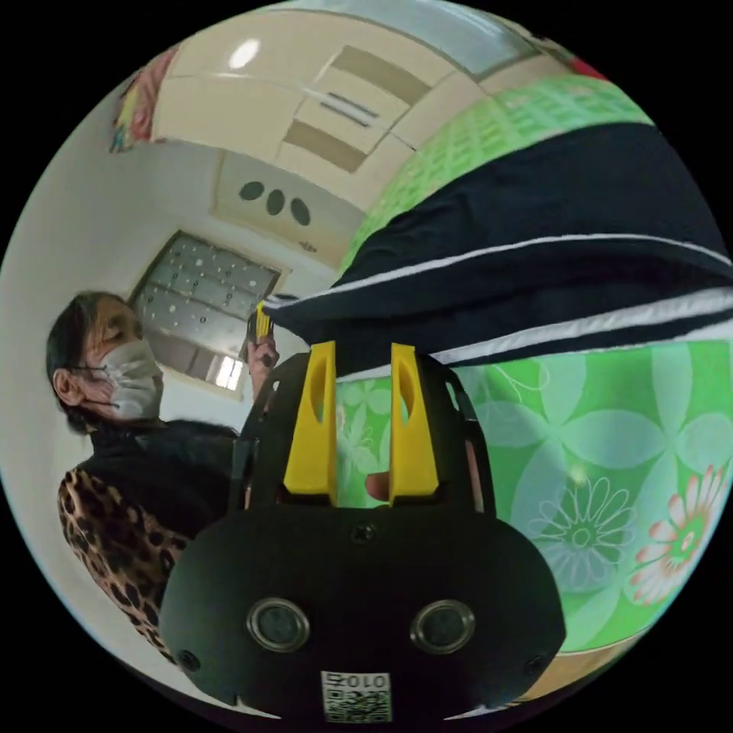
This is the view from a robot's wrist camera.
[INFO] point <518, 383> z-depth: 133 millimeters.
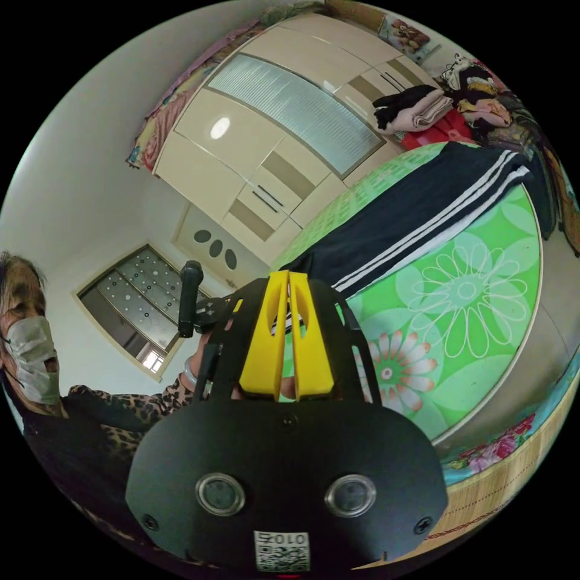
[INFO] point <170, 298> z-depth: 1974 millimeters.
